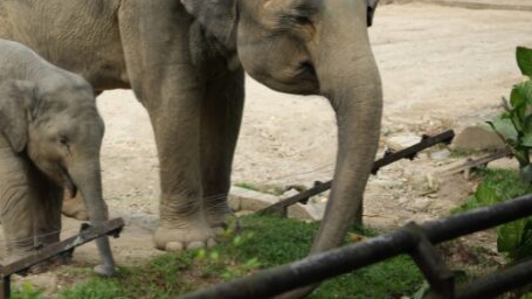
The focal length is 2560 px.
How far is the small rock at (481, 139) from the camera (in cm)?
1762.5
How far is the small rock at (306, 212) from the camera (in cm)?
1493.0
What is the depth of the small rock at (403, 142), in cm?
1835.9
